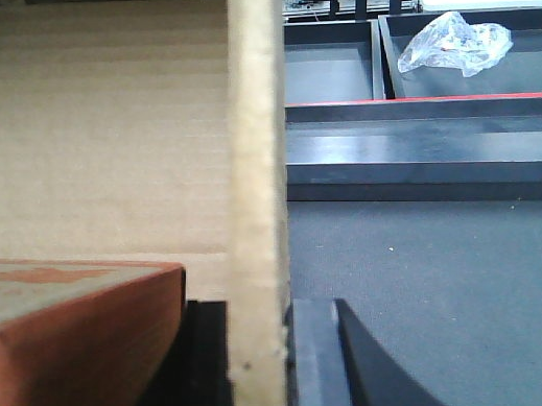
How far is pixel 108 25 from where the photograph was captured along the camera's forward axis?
10.89 inches

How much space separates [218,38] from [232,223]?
0.219 metres

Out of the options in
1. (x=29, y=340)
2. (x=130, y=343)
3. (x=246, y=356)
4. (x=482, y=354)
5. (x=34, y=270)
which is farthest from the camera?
(x=482, y=354)

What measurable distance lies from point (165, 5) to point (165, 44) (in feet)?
0.072

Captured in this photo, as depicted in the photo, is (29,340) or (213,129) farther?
(213,129)

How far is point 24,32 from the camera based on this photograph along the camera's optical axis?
0.918ft

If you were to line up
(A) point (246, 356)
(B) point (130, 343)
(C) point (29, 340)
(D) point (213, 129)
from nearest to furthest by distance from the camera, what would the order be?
(A) point (246, 356)
(C) point (29, 340)
(B) point (130, 343)
(D) point (213, 129)

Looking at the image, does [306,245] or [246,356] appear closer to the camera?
[246,356]

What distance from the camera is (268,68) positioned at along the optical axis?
8.1 cm

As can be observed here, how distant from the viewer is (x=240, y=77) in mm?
80

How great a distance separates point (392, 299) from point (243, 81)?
0.619 meters

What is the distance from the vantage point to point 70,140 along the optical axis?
0.274 metres

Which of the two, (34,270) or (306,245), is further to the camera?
(306,245)

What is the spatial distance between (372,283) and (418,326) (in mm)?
83

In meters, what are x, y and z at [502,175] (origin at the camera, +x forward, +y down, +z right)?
(0.710, -0.037, 0.318)

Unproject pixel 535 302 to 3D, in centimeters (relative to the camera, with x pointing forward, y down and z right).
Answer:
(62.7, 12.0, 31.8)

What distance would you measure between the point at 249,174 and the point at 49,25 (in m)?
0.251

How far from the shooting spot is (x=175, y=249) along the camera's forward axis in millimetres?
272

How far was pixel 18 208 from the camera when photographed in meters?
0.277

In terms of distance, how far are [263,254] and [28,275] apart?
0.130 metres

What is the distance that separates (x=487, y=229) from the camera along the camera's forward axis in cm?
70.7

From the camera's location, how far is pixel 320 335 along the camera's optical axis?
9.0cm

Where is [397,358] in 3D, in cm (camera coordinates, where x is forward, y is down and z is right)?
(61.0, 18.4, 14.9)
